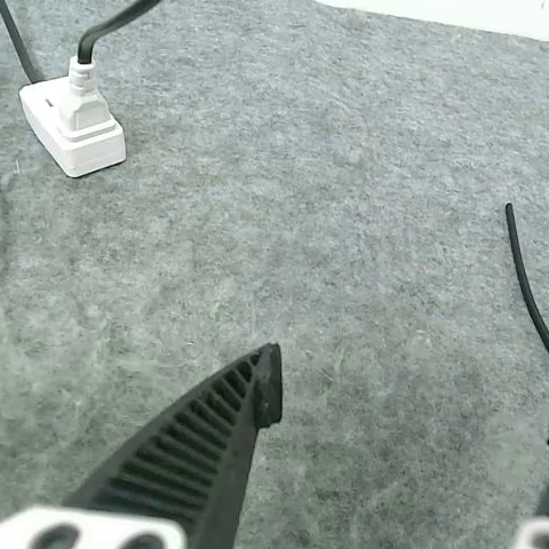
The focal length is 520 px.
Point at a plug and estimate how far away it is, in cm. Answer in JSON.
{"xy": [70, 119], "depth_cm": 21.4}
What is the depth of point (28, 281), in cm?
19.8
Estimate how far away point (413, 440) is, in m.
0.190
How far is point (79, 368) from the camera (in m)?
0.181
